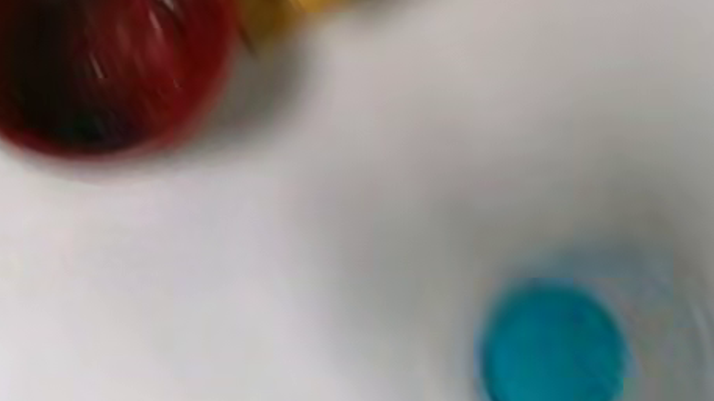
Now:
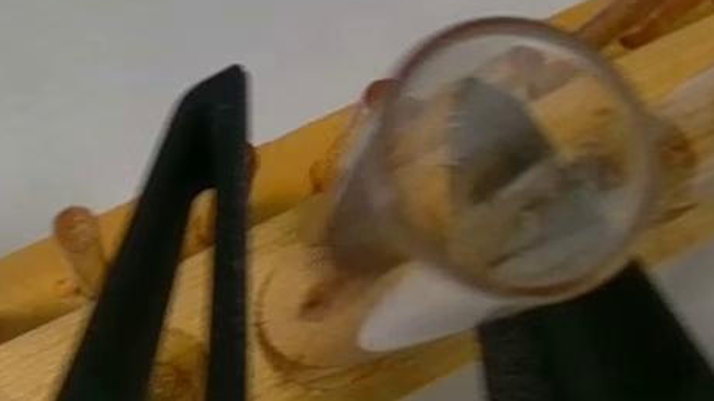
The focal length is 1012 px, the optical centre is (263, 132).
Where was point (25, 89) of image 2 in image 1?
out of view
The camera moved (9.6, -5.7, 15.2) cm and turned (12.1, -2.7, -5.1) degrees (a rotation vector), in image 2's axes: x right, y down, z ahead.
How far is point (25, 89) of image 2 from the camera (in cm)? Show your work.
In image 1: out of view, so can't triangulate
Depth ≈ 25.2 cm
